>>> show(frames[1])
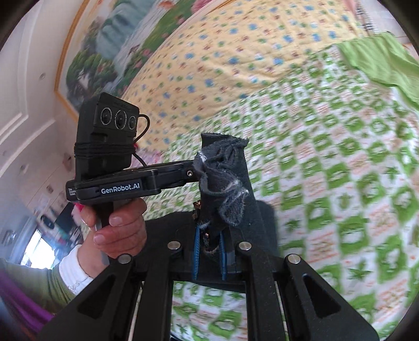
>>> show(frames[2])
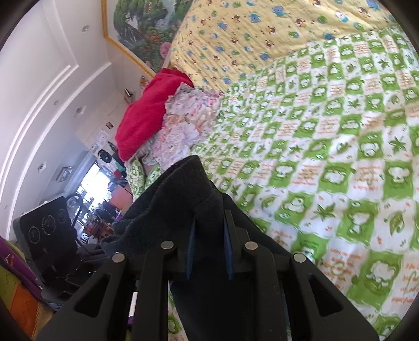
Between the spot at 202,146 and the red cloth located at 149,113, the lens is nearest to the spot at 202,146.
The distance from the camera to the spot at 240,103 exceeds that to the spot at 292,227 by 13.7 inches.
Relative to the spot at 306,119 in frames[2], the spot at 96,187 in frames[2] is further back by 158.4 inches.
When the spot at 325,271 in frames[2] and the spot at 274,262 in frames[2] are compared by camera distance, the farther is the spot at 325,271 in frames[2].
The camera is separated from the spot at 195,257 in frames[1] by 2.9 inches.
